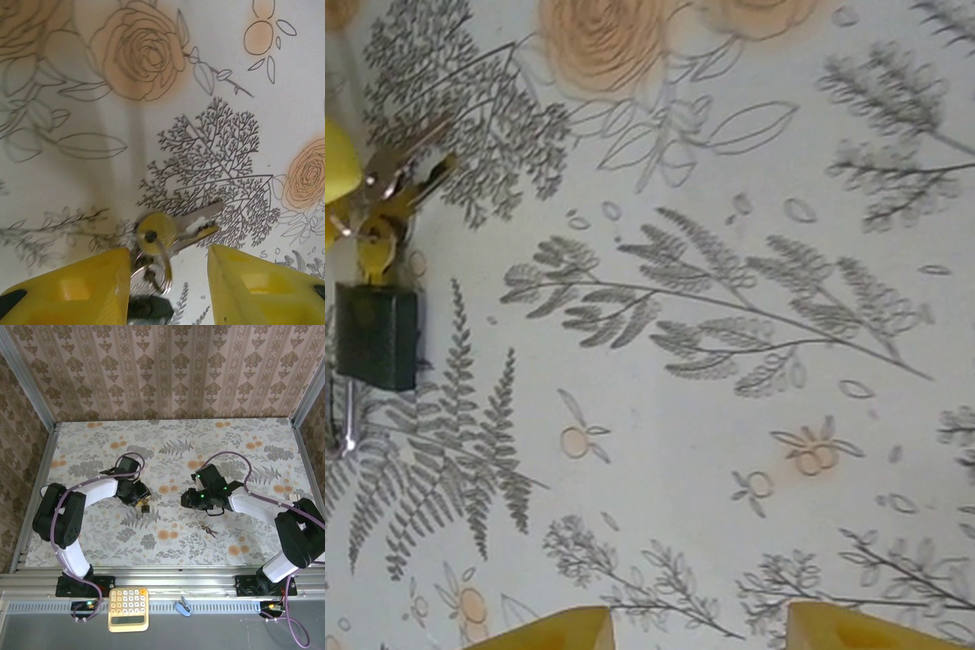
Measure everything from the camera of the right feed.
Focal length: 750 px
Input: I'd like the distance from the camera to the small dark padlock at (377, 335). Give it in millimeters. Return JSON.
Output: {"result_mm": 214}
Input: What depth does the camera see the surface at (585, 219) at, in millimeters? Return JSON.
Output: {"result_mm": 181}
Input: Give the 3D distance separating the surface at (484, 444) and the surface at (345, 462). Give it in millimeters. Return JSON.
Output: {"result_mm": 69}
Input: From where this photo was taken, how far away is the surface at (677, 212), in millimeters? Return JSON.
Output: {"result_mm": 166}
Input: Which is further into the scene, the surface at (488, 399) or the surface at (939, 171)? Return JSON.
Output: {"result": "surface at (488, 399)"}
Input: Q: distance between the surface at (939, 171) and the surface at (540, 0), in millimeters? Return JSON.
Output: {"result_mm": 107}
Input: How far would I have to move to get from the small dark padlock at (377, 335) to the surface at (488, 399) in a straight line, in millimeters? Return JSON.
Output: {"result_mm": 38}
Input: Camera distance of the surface at (345, 462), in millimeters? Return JSON.
Output: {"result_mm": 248}
